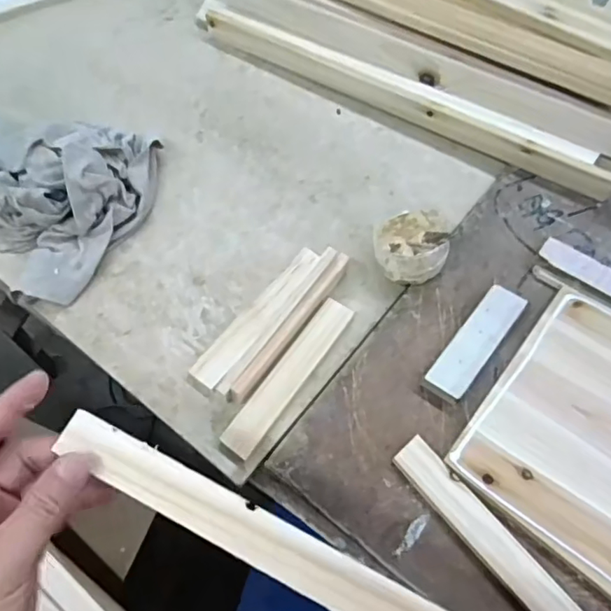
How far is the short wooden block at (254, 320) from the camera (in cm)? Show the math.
Edge pixels: (311, 249), (200, 391)
True size ≈ 15.6 cm
Apparent size = √((311 − 200)² + (391 − 249)²) = 180 px
Focal length ≈ 550 px
Depth = focal length × true size ÷ apparent size = 550 × 15.6 ÷ 180 = 47.7 cm
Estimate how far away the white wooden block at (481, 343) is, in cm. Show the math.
Edge pixels: (510, 291), (437, 395)
True size ≈ 10.6 cm
Apparent size = √((510 − 437)² + (395 − 291)²) = 127 px
Depth = focal length × true size ÷ apparent size = 550 × 10.6 ÷ 127 = 45.9 cm
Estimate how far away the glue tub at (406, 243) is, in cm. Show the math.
Edge pixels: (373, 247), (450, 247)
True size ≈ 7.0 cm
Apparent size = 450 − 373 = 77 px
Depth = focal length × true size ÷ apparent size = 550 × 7.0 ÷ 77 = 50.0 cm
